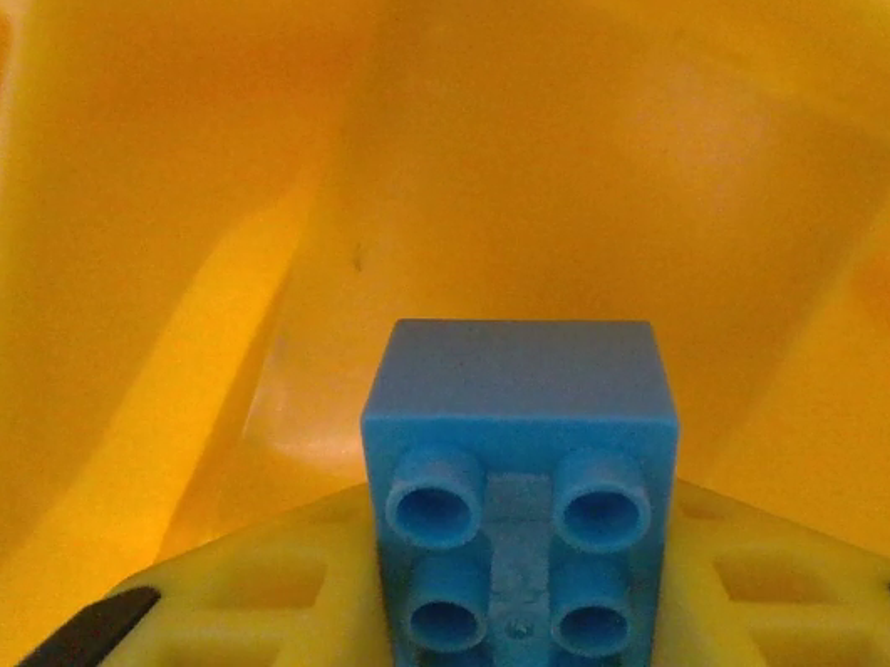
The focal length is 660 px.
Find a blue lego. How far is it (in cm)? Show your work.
Location: (522, 436)
Edge pixels: (371, 493), (669, 493)
Size in pixels = 669 - 371 = 298 px
Physical size ≈ 3.2 cm
Depth = focal length × physical size / size in pixels = 660 × 3.2 / 298 = 7.1 cm
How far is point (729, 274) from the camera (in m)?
0.13
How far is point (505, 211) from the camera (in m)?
0.13
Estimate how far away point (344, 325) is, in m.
0.14
